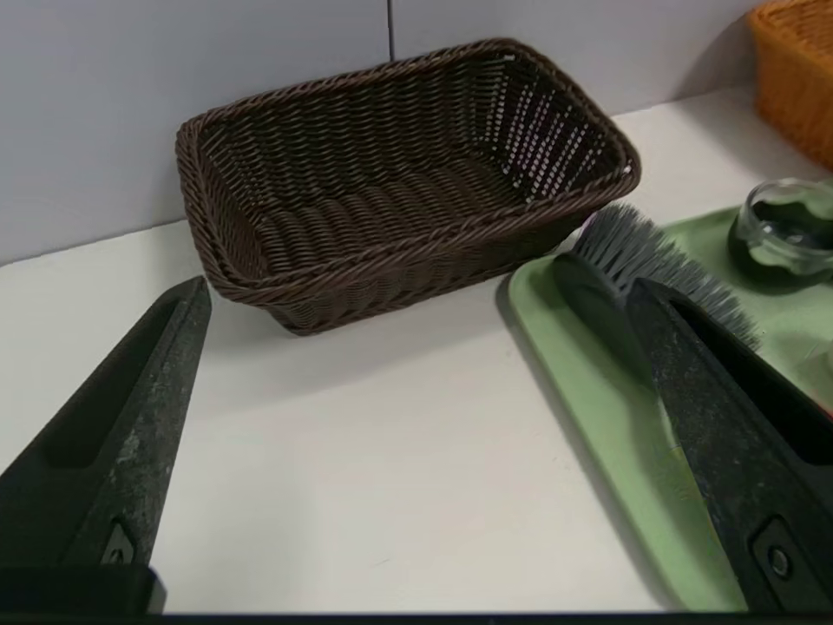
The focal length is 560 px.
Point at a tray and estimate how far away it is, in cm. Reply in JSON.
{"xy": [619, 417], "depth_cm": 36.3}
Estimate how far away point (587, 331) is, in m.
0.406
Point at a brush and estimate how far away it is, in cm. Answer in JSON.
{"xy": [622, 250], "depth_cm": 38.5}
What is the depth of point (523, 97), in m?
0.467
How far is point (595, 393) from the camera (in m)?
0.375
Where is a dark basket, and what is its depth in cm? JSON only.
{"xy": [398, 176], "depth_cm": 51.5}
